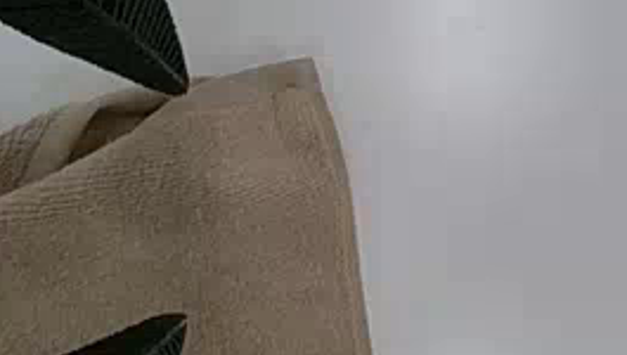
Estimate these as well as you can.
Prompt: What is the depth value of the spot at pixel (367, 226)? Answer in mm. Return JSON.
Response: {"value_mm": 280}

Prompt: If you measured from the camera, would the spot at pixel (48, 95) or the spot at pixel (554, 327) be closer? Return JSON.
Response: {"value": "spot at pixel (48, 95)"}

Prompt: Which is further off, the spot at pixel (599, 344) or the spot at pixel (273, 226)? Return JSON.
Response: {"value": "spot at pixel (599, 344)"}

Prompt: If I'm looking through this camera, how far away is the towel at (259, 230)? Answer in mm. Return JSON.
Response: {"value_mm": 249}

